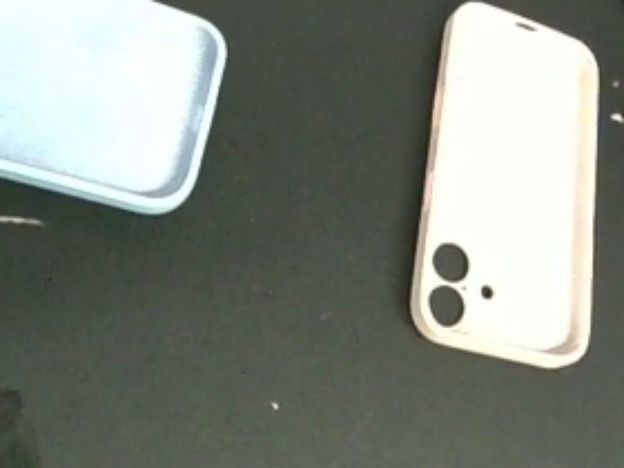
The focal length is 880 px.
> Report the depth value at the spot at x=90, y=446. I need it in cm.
Roughly 28.6 cm
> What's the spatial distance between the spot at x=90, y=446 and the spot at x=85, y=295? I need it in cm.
Roughly 4.7 cm
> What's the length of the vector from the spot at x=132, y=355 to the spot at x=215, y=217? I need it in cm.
Roughly 5.5 cm
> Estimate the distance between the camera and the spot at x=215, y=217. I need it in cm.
Roughly 31.8 cm
